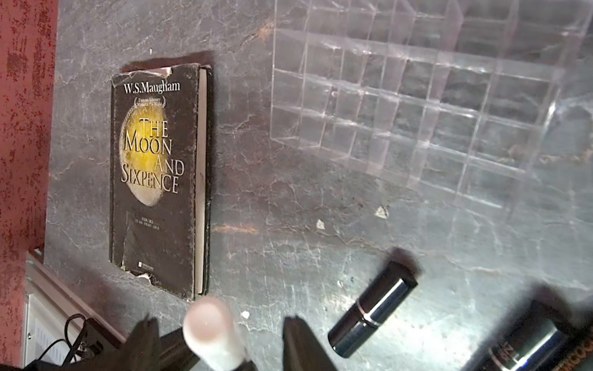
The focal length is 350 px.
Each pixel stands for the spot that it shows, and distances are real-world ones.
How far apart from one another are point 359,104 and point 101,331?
1.400ft

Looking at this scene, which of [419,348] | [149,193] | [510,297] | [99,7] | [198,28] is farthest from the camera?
[99,7]

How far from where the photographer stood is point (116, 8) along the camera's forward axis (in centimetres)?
38.9

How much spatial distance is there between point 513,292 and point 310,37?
0.20 m

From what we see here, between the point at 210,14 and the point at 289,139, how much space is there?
14.5cm

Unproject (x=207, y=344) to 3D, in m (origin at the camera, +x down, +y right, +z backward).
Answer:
(0.052, -0.032, -0.127)

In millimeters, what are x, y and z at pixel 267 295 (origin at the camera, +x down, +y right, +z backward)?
(90, -29, -330)

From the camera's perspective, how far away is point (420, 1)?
0.25 metres

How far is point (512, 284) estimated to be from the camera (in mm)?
251

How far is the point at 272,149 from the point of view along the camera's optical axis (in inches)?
12.26

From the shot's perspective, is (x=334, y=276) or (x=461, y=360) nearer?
(x=461, y=360)

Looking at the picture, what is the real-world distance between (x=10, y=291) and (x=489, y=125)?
0.72 meters

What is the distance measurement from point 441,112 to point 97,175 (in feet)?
1.33

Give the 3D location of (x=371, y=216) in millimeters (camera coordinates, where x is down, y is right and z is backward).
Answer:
(19, 51, -281)

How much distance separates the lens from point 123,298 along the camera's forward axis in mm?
432

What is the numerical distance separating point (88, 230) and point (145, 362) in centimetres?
46.0

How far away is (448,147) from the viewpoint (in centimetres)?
25.3

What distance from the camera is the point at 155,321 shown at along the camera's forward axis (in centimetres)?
8.8

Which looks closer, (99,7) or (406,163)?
(406,163)

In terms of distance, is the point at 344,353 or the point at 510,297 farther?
the point at 344,353

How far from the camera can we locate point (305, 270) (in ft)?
1.02

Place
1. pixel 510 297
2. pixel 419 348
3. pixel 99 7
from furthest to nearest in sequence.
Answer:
pixel 99 7 → pixel 419 348 → pixel 510 297

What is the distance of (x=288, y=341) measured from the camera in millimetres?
94
